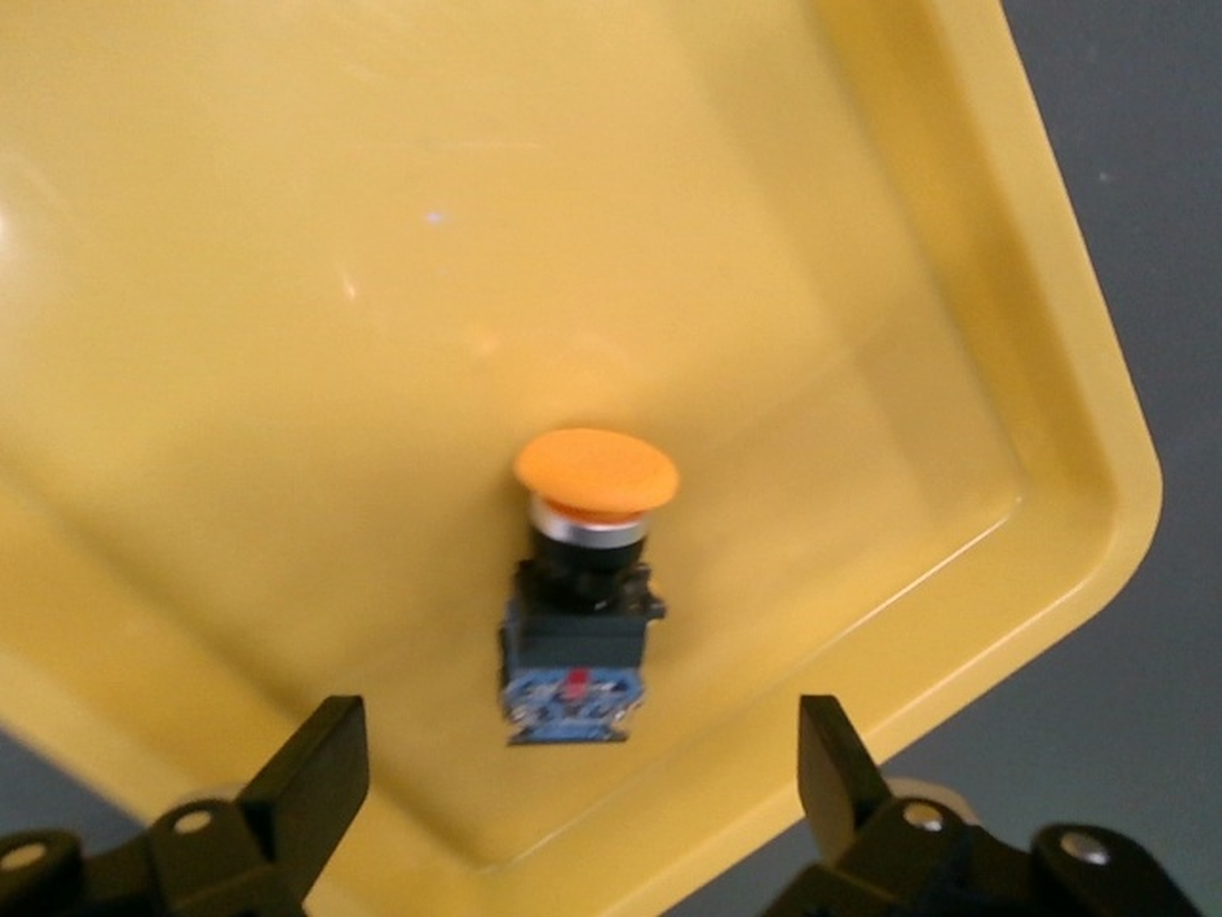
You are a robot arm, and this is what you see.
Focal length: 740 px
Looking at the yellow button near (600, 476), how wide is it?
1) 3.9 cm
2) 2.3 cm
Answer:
1
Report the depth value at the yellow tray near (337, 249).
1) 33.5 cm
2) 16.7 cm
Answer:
2
